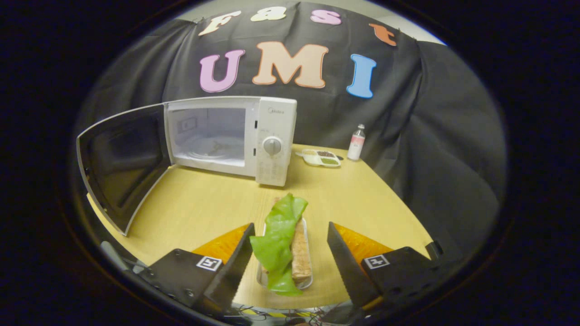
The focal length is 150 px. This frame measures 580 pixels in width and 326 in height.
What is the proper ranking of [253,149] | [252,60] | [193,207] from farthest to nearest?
1. [252,60]
2. [253,149]
3. [193,207]

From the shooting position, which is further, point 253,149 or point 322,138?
point 322,138

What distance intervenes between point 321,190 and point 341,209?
9.7 centimetres

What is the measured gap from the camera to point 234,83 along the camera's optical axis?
608 millimetres

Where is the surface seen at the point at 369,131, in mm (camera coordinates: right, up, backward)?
(464, 232, -753)

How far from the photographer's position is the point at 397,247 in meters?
0.226

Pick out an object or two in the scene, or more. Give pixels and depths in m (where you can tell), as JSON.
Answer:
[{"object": "divided dish", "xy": [323, 158], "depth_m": 0.640}, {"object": "microwave oven", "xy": [253, 136], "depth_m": 0.366}, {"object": "food", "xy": [283, 247]}, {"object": "small bottle", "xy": [356, 142], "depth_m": 0.649}, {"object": "wooden table", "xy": [199, 212], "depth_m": 0.276}]

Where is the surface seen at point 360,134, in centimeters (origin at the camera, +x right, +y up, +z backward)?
(33.4, 17.4, -63.3)

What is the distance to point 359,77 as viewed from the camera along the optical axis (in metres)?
0.584

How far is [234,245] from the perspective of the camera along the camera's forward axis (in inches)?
3.76

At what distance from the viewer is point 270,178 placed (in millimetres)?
393

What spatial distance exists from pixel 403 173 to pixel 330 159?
63.6 centimetres

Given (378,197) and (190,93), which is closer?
(378,197)

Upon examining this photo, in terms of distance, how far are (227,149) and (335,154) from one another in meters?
0.535

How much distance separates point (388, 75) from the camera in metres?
0.549

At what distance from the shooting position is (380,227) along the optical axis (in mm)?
295

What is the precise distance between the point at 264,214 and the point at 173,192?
0.908 feet

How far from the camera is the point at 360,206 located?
378mm
